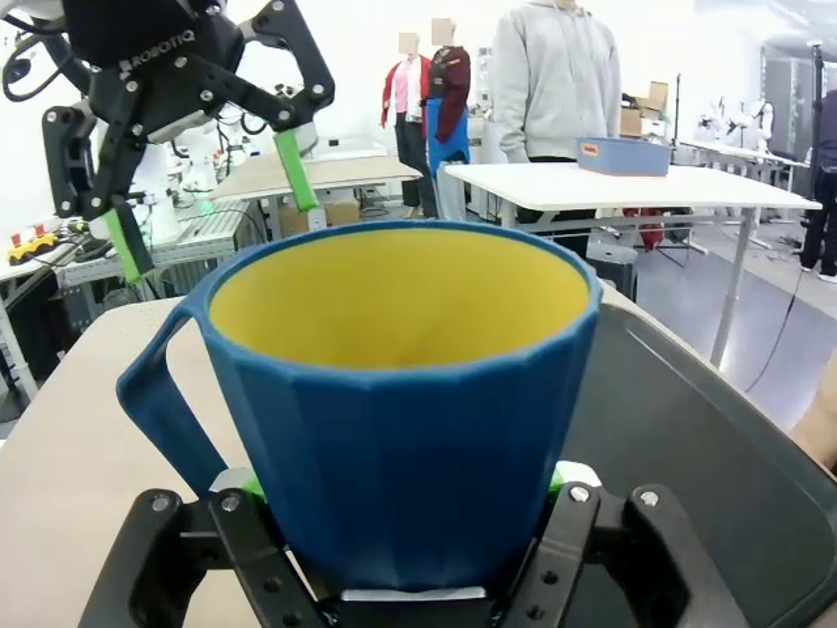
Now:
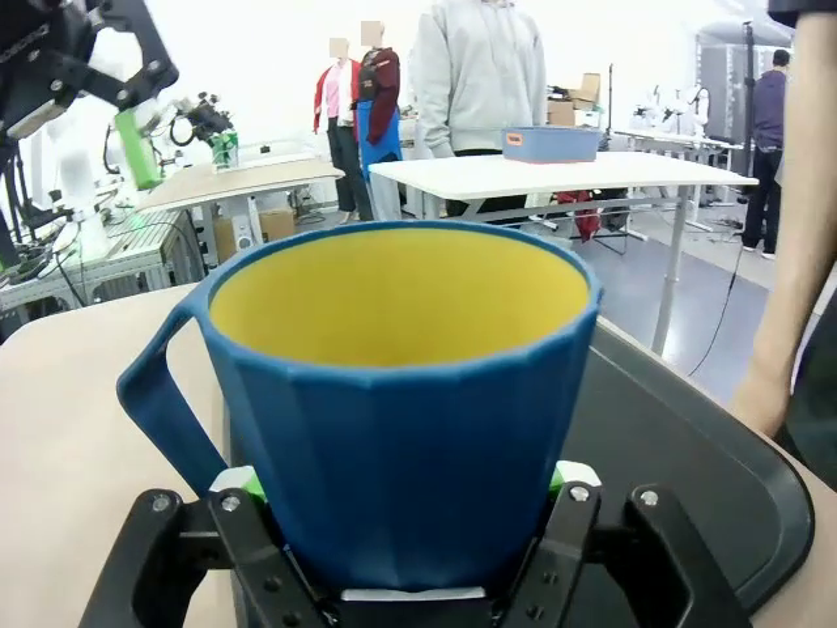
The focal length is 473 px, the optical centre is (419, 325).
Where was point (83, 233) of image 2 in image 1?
[153, 216]
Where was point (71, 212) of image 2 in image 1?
[142, 195]
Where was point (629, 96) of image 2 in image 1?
[695, 106]
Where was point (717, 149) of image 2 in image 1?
[779, 165]
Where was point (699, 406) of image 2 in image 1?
[774, 438]
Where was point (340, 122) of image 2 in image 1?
[408, 117]
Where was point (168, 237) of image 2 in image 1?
[239, 225]
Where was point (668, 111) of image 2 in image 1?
[733, 124]
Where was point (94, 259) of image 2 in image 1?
[164, 242]
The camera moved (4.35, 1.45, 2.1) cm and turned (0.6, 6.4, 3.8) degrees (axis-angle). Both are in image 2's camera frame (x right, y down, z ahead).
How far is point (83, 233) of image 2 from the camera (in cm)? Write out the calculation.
Same point in image 1: (153, 216)
Lens distortion: too large to triangulate
Depth by eye ≈ 115.6 cm
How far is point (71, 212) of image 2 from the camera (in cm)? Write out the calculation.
Same point in image 1: (142, 195)
Lens distortion: too large to triangulate
Depth by eye ≈ 115.2 cm
